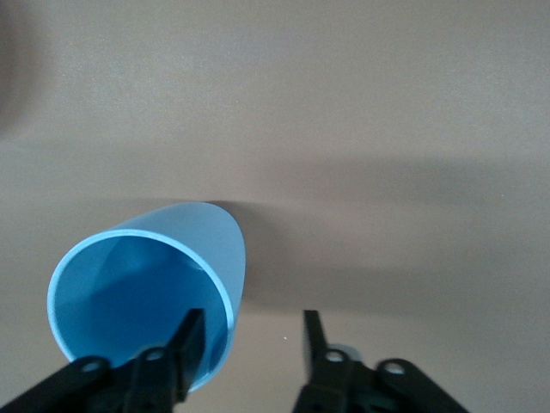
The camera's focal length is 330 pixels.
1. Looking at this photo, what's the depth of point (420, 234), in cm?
22.7 centimeters
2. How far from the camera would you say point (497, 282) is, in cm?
23.2 centimeters
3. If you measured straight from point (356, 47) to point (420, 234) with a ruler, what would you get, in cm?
12.8 centimeters
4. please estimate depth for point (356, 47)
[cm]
20.1 centimeters
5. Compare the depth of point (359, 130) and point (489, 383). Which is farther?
point (489, 383)
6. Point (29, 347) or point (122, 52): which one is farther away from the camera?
point (29, 347)
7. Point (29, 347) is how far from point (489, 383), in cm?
36.3 centimeters
